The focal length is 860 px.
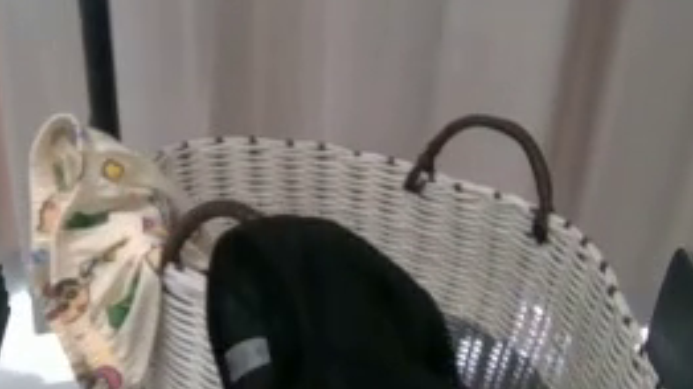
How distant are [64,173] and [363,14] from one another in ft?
1.888

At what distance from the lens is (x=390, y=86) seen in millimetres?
1159

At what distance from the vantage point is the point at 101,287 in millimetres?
613

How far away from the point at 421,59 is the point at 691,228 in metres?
0.572

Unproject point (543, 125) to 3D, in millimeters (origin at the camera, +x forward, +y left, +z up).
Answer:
(1217, -265, 91)

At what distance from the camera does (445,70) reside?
3.822ft

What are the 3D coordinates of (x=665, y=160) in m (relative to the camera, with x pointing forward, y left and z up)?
(1.334, -0.470, 0.048)

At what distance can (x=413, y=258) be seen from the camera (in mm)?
864

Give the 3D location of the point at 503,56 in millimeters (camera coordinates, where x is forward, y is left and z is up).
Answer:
(1168, -201, 176)

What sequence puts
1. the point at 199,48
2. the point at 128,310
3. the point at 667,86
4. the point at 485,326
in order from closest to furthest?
the point at 128,310 < the point at 485,326 < the point at 199,48 < the point at 667,86

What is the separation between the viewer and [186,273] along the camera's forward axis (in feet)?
1.933

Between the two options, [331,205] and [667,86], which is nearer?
[331,205]

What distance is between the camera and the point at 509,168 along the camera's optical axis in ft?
4.033

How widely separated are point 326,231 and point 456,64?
706 millimetres

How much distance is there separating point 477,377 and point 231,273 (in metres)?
0.435

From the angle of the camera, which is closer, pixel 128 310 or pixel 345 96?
pixel 128 310

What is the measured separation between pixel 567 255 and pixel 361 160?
22.8 cm

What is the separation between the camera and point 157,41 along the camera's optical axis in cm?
107.9

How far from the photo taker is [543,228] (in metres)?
0.757

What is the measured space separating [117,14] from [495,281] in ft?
1.887

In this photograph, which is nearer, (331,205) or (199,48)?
(331,205)

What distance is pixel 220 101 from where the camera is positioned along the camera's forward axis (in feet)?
3.678

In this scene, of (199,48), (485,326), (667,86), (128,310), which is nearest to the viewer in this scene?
(128,310)
